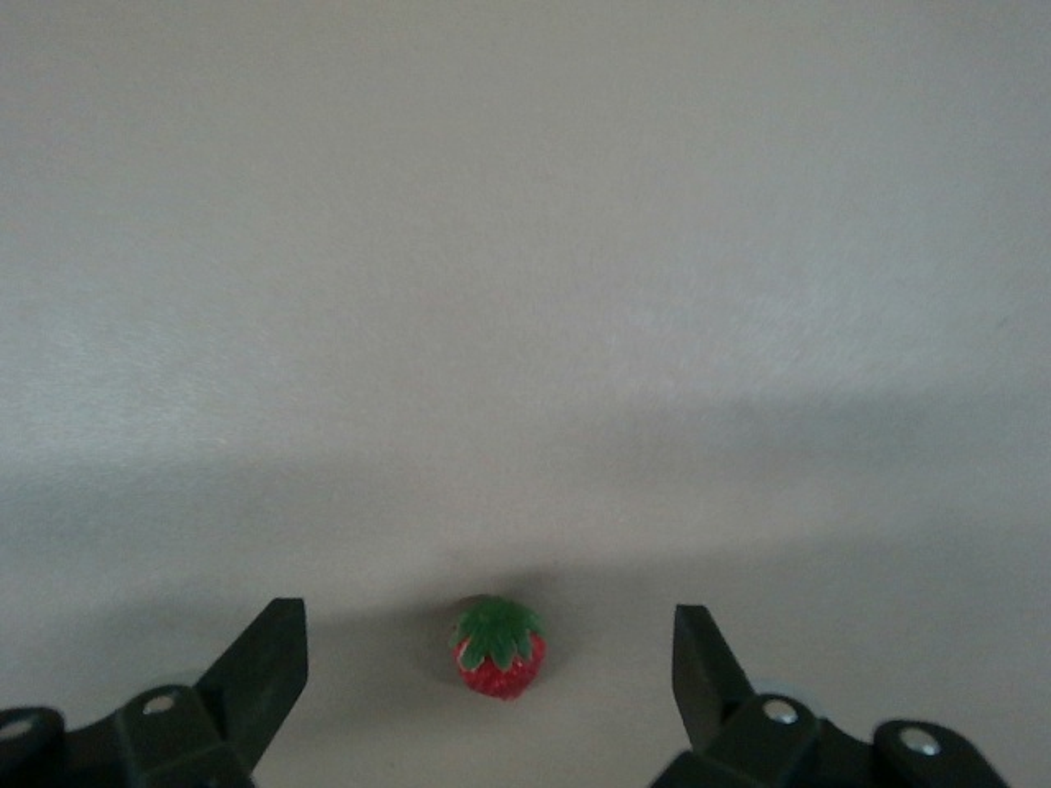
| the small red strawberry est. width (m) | 0.029 |
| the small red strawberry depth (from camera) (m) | 0.201 |
